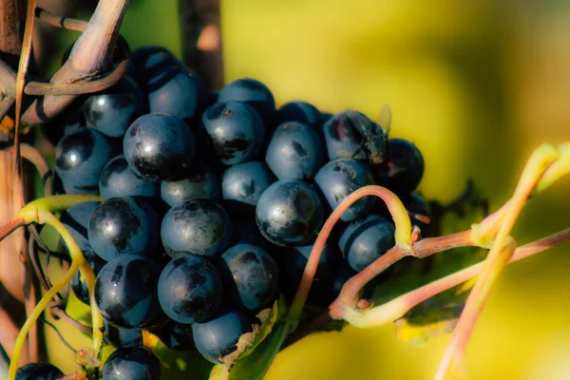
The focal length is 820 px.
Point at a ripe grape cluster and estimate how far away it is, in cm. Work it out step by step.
Location: (216, 203)
Opposite edges: (67, 226), (421, 172)
Size in pixels = √((421 - 67)² + (226 - 172)²) = 358 px
Physical size ≈ 7.6 cm
Distance = focal length × physical size / size in pixels = 820 × 7.6 / 358 = 17.4 cm
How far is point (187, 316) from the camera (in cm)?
16.0
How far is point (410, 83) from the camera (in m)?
0.250
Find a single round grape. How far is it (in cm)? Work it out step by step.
Location: (159, 146)
Opposite edges: (123, 142), (194, 152)
Size in pixels = √((194 - 123)² + (152 - 142)²) = 72 px
Physical size ≈ 1.5 cm
Distance = focal length × physical size / size in pixels = 820 × 1.5 / 72 = 17.1 cm
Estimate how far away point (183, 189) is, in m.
0.172
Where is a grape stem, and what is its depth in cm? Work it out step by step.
Location: (445, 285)
Opposite edges: (353, 325), (568, 232)
Size in pixels = √((568 - 353)² + (325 - 232)²) = 234 px
Physical size ≈ 4.8 cm
Distance = focal length × physical size / size in pixels = 820 × 4.8 / 234 = 16.8 cm
